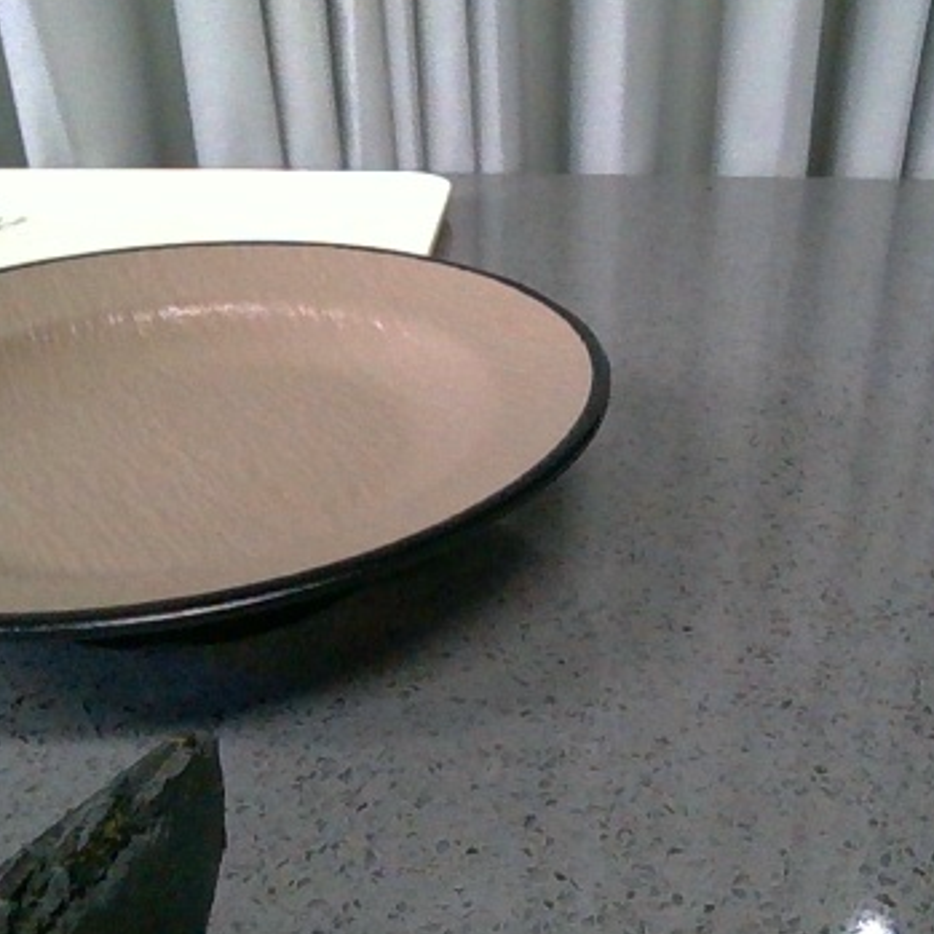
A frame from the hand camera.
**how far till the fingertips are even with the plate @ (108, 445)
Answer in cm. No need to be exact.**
20

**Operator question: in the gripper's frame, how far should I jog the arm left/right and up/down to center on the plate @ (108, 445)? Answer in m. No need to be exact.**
0.13 left and 0.06 down

